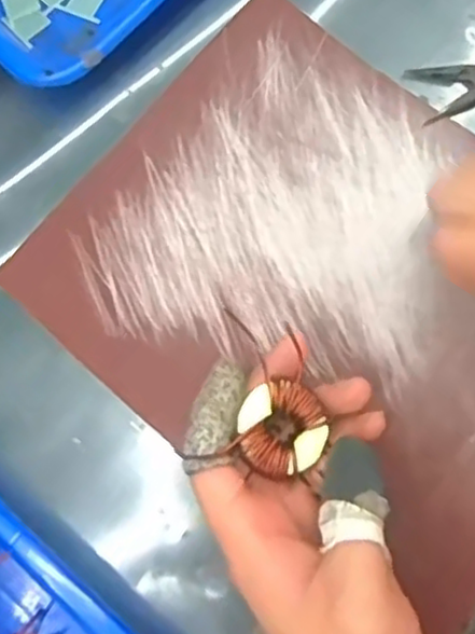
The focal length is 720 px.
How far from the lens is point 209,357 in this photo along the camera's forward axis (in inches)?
14.89

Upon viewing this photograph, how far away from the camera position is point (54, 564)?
1.135 feet

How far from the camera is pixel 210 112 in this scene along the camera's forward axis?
1.302ft

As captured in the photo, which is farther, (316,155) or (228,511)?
(316,155)

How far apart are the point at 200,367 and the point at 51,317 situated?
8.4cm

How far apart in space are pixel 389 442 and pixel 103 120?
225 millimetres

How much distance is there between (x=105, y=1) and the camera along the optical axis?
403 mm

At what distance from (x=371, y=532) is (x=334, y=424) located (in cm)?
6.0

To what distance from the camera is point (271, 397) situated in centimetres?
32.9

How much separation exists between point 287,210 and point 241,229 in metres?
0.027

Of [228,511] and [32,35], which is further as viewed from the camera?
[32,35]

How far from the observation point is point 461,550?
35.8 cm

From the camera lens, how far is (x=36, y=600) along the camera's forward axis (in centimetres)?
36.4

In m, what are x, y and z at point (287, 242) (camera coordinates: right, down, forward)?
(0.026, -0.041, 0.387)

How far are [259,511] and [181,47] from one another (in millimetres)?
248

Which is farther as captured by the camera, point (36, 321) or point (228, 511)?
point (36, 321)

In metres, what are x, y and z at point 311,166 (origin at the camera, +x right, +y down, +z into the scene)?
(0.041, -0.083, 0.393)

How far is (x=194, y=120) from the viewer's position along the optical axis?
1.301 ft

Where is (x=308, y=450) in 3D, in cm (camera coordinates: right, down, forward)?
(3.0, 5.5, 32.6)

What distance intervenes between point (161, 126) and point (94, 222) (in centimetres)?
6.6

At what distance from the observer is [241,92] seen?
0.398 m
